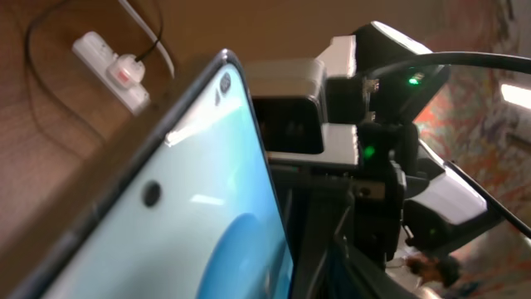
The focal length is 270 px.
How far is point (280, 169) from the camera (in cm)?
15.5
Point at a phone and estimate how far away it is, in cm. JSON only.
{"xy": [187, 241], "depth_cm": 6.0}
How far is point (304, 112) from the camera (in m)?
0.113
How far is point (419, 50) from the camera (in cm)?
17.0
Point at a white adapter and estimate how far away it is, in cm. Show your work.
Location: (111, 66)
Edges: (102, 81), (129, 56)
Size in the image = √((129 - 102)² + (81 - 56)²) = 37 px
True size ≈ 6.4 cm
Distance from the camera = focal length × true size / size in the image = 270 × 6.4 / 37 = 46.7 cm
